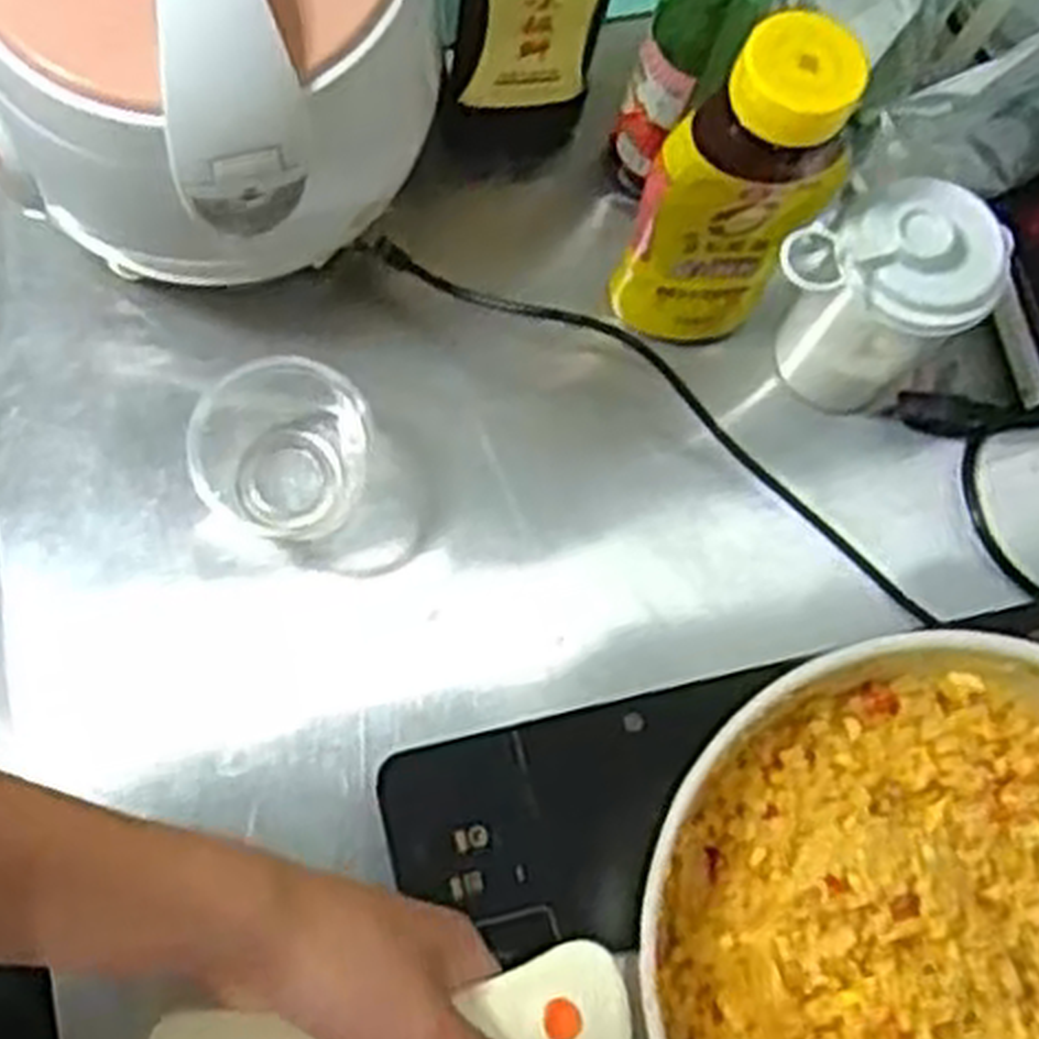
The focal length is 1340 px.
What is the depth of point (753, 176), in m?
0.617
